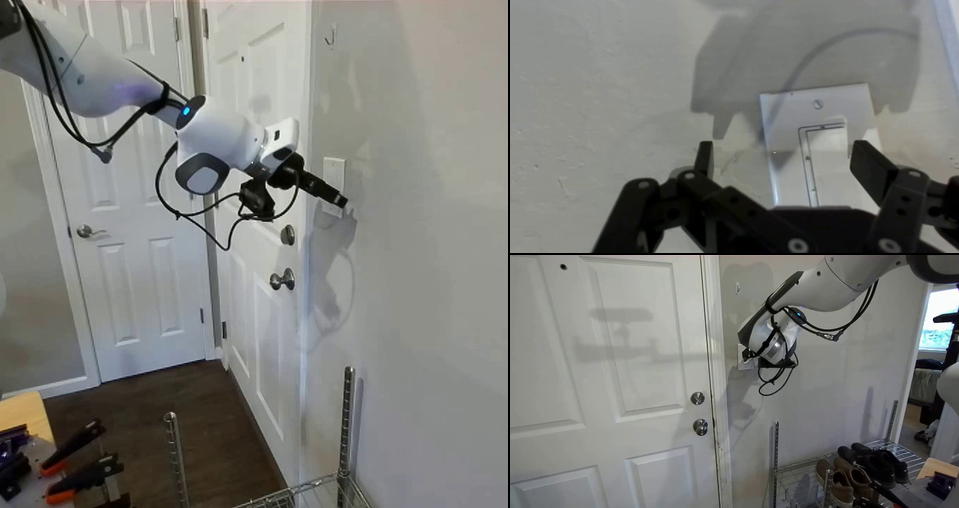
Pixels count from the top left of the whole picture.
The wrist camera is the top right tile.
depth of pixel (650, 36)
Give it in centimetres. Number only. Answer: 19.7
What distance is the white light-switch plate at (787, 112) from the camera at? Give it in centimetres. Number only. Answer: 18.1
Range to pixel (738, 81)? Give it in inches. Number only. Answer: 7.5
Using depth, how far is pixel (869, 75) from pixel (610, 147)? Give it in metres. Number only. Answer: 0.196
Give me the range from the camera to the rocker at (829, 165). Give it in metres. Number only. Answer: 0.173
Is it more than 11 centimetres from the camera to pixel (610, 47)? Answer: Yep
